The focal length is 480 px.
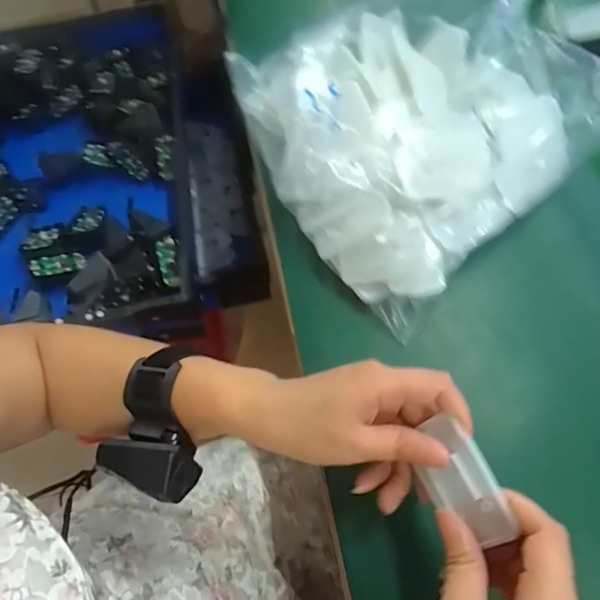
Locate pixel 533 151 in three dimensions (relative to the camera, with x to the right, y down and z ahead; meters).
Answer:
(0.184, -0.117, 0.376)

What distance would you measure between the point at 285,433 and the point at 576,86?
0.352 m

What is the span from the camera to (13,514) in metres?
0.224

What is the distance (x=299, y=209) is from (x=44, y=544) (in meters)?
0.297

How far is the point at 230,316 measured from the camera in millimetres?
678

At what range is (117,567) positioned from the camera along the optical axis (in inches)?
13.22

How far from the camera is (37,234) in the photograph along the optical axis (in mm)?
621

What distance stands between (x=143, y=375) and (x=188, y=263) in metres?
0.253

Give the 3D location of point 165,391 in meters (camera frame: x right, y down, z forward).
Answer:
(-0.084, 0.058, 0.299)

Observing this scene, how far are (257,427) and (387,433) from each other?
7.5cm

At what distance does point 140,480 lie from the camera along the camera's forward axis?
0.932 ft

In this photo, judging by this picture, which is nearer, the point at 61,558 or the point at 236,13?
the point at 61,558

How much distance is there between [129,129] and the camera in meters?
0.707

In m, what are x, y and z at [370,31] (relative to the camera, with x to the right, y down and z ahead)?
(0.067, -0.254, 0.450)

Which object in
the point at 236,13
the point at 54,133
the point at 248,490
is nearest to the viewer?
the point at 248,490

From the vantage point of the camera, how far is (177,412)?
0.986 ft

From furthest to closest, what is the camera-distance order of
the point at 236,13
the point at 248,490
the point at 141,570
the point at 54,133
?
the point at 54,133 > the point at 236,13 > the point at 248,490 > the point at 141,570

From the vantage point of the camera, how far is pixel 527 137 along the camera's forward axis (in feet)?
1.232

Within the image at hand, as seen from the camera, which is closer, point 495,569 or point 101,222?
point 495,569

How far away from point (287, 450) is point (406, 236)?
7.22 inches

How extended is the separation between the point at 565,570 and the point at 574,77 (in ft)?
1.157

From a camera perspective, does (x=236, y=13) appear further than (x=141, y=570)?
Yes

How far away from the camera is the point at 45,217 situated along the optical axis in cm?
67.4
